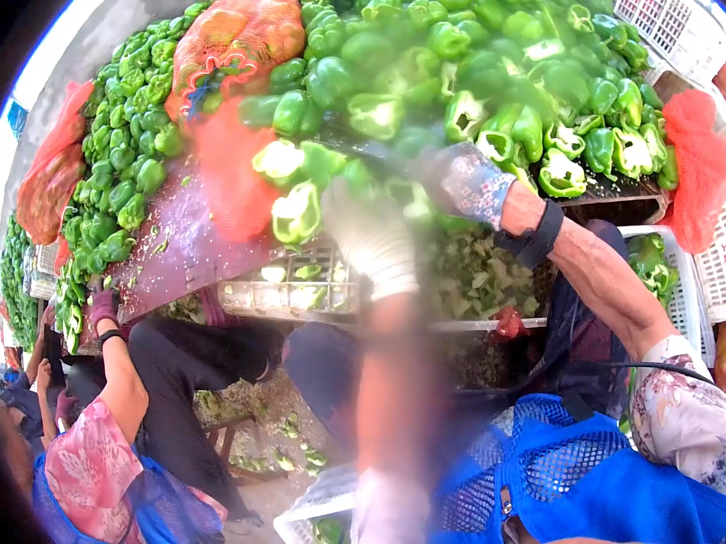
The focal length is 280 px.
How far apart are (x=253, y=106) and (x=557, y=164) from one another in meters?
0.538

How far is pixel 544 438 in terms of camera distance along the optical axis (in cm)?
25.8

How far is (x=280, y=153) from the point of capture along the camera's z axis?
43.1 cm

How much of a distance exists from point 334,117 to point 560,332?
546 millimetres

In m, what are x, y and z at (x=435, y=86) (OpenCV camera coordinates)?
(0.121, -0.340, 0.412)

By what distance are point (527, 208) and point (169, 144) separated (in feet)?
2.607

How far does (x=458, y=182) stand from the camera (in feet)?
0.852

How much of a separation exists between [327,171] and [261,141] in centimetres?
16.8

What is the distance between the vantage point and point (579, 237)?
216 millimetres

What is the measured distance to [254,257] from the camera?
45.1 cm

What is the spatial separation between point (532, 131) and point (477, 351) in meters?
0.545

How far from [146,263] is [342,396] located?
57.7 cm

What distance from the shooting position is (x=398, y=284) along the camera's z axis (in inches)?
13.18

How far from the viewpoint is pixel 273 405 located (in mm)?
753

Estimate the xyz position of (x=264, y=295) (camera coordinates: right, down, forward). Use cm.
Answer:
(-17.1, 4.0, 46.0)

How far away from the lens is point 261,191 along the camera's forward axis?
1.375ft

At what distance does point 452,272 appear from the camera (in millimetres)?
586

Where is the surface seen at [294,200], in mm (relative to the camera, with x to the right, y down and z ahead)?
(-105, -107, 404)
